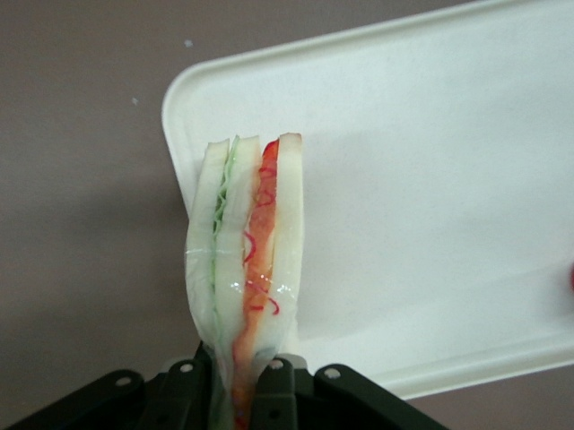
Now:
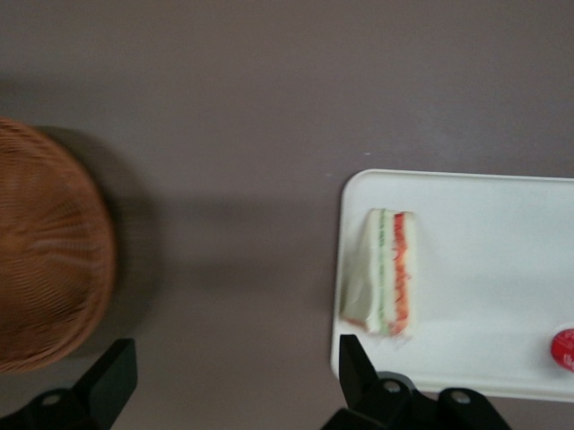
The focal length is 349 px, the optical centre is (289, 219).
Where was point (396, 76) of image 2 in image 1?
out of view
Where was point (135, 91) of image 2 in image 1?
out of view
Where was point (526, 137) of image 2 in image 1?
out of view
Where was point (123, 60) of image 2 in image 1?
out of view
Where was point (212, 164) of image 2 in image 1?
out of view
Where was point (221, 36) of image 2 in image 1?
out of view
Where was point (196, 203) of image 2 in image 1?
out of view
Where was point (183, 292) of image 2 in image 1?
out of view
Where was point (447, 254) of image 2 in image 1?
[375, 182]
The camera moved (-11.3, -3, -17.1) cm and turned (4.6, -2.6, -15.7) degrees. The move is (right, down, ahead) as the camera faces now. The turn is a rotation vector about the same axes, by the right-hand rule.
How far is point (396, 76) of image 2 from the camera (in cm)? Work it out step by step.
In image 1: out of view, so can't triangulate
Depth by eye ~ 38.7 cm
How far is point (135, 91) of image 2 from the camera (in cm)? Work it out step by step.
In image 1: out of view, so can't triangulate
Depth by eye ~ 40.5 cm
